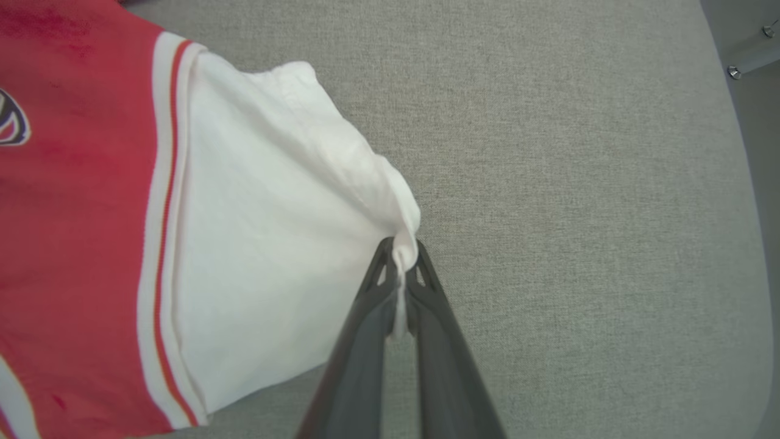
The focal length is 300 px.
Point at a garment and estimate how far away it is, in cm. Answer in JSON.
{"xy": [193, 178], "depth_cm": 13.1}
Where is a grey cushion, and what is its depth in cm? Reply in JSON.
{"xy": [543, 108], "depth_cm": 17.1}
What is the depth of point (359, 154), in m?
0.127
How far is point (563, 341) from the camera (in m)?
0.156
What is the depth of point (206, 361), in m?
0.128
